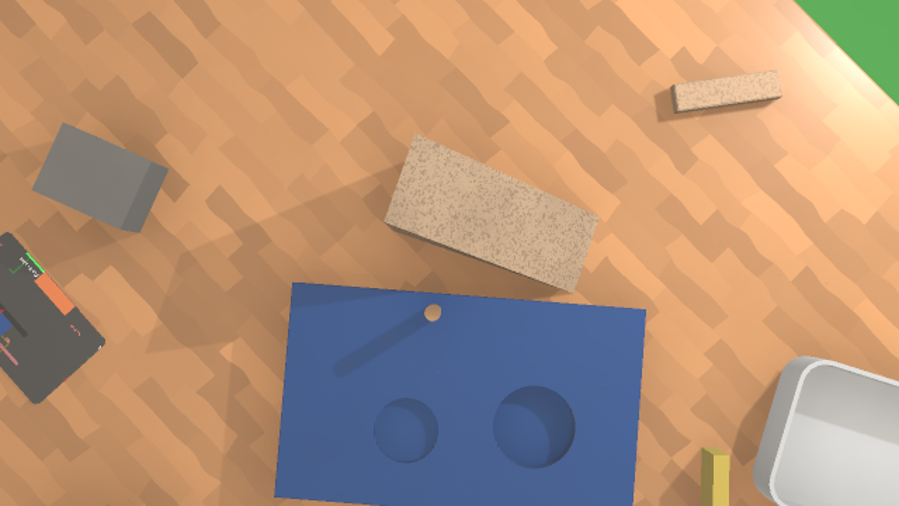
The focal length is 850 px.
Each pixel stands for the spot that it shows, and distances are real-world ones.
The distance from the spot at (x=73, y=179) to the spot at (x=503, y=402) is 262 mm.
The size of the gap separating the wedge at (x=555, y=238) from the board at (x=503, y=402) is 6 mm.
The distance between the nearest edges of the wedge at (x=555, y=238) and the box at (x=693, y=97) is 72 mm.
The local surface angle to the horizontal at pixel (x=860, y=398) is 0°.
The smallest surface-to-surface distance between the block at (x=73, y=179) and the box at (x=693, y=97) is 290 mm.
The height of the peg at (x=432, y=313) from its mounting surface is 28 mm.
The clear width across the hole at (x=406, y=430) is 35 mm.
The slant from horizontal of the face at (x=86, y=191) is 0°.
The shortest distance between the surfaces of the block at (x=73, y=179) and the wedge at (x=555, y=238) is 133 mm.
